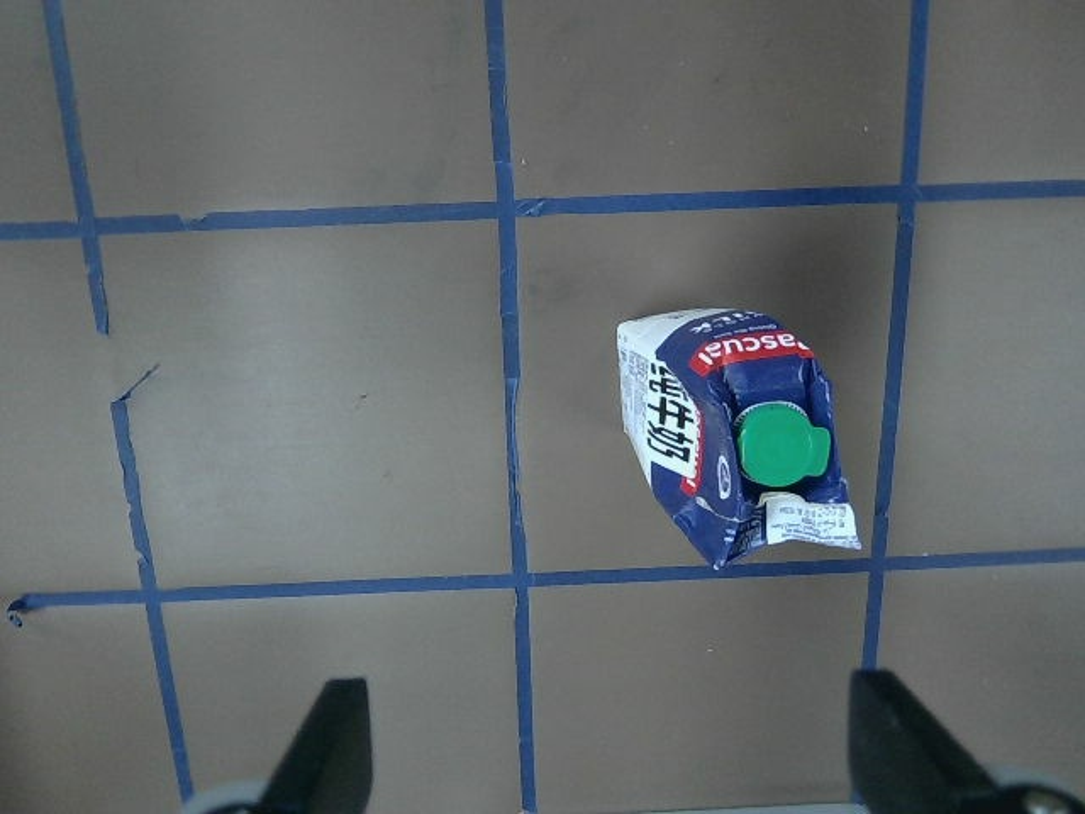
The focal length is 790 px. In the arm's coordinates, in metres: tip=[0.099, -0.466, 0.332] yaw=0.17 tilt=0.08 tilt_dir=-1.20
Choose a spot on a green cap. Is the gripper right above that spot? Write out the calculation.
Green cap: pixel (782, 448)
Spot straight below the gripper: (557, 396)
Gap right in the picture ~ 0.081 m
Gap up in the picture ~ 0.012 m (measured in the arm's xy plane; from this camera angle, the point appears below the landing spot)
Picture right, in the arm's axes = (cos(yaw), sin(yaw)) = (cos(0.17), sin(0.17)) = (0.986, 0.169)
Picture up, in the arm's axes = (-sin(yaw), cos(yaw)) = (-0.169, 0.986)
Move = gap right * picture right + gap up * picture up = 0.081 * (0.986, 0.169) + 0.012 * (-0.169, 0.986) = (0.078, 0.026) m
Target = tip + move = (0.099, -0.466) + (0.078, 0.026) = (0.177, -0.440) m
Distance to move = sqrt(0.078**2 + 0.026**2) = 0.082 m
Lined up (within 0.02 m)? 0.082 >= 0.02, so no
